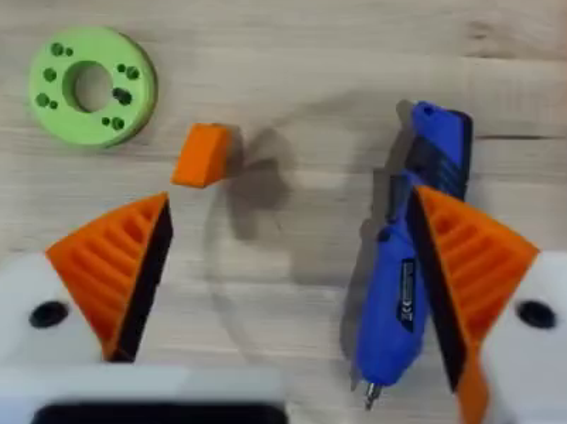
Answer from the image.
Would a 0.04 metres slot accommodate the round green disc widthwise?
no
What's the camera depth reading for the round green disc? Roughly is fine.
Its depth is about 0.37 metres.
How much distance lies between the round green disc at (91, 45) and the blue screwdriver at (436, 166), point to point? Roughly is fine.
Approximately 0.26 metres.
